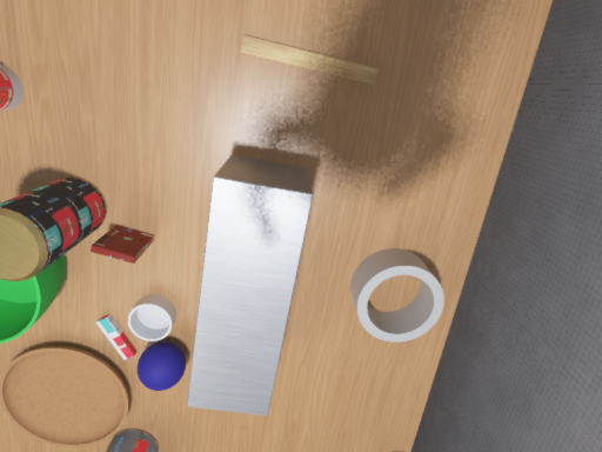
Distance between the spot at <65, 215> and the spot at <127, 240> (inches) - 2.8 inches
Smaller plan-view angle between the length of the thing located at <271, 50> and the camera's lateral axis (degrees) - 13°
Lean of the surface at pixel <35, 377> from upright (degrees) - 90°
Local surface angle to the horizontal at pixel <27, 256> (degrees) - 0°
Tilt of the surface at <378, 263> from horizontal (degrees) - 90°
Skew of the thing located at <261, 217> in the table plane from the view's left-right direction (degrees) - 79°
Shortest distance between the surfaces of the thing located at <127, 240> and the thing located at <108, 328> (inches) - 4.4 inches
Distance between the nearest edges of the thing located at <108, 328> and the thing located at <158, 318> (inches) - 1.0 inches
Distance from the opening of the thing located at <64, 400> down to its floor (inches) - 0.6 inches
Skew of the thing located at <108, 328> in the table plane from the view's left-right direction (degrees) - 65°
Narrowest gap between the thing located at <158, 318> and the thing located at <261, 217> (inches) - 1.6 inches
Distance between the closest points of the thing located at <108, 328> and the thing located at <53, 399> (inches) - 0.7 inches
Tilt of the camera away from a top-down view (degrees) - 20°
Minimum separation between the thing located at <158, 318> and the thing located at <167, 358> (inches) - 0.2 inches
